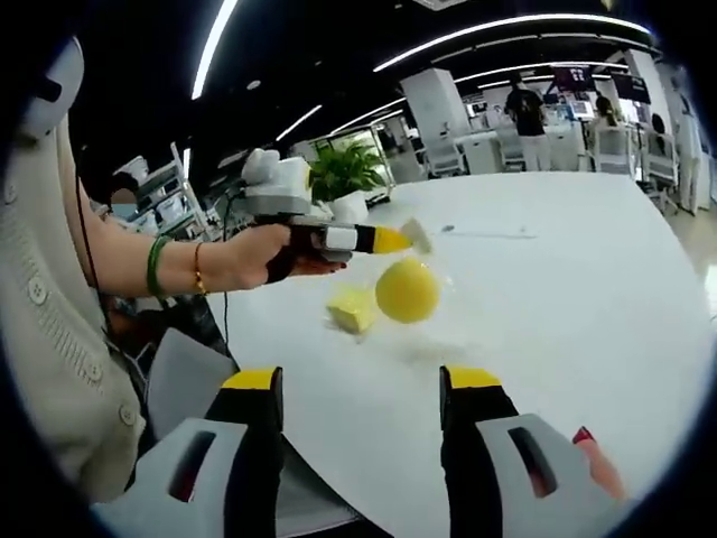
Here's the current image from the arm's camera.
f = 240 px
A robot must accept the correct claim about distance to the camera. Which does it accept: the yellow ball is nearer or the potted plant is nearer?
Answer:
the yellow ball is nearer
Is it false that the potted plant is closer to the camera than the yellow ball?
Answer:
yes
